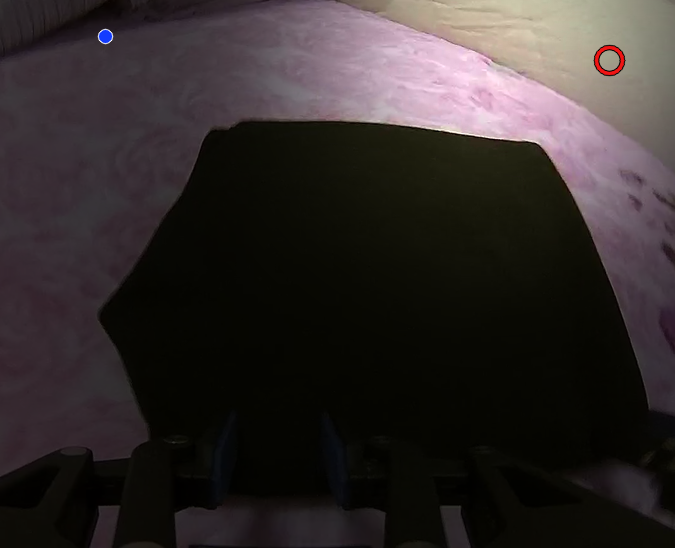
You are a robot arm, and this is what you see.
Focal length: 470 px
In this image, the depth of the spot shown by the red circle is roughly 60.0 cm.
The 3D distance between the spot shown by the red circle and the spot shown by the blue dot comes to 75.4 cm.
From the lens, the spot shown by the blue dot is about 55.3 cm away.
